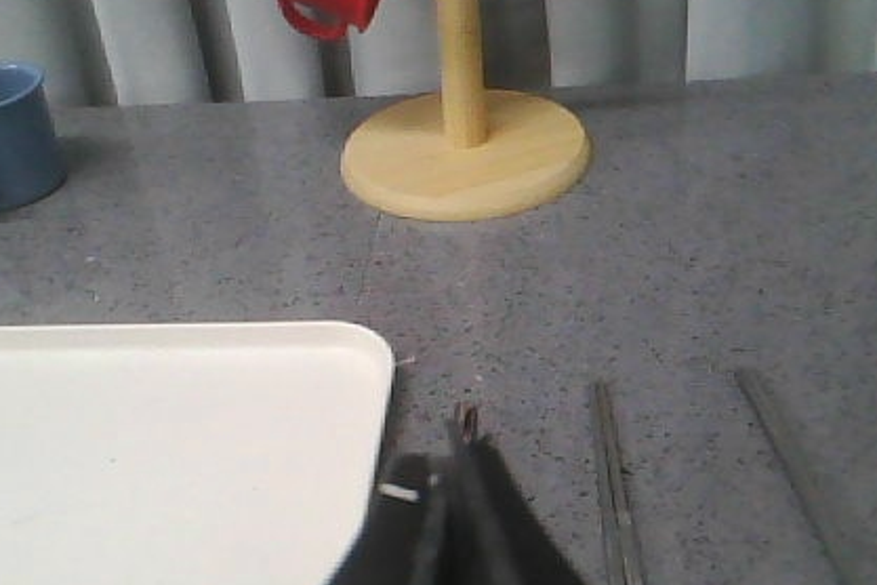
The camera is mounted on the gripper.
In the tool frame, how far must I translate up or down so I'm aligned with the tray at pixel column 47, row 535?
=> down: 16.8 cm
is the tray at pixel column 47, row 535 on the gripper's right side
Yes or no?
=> no
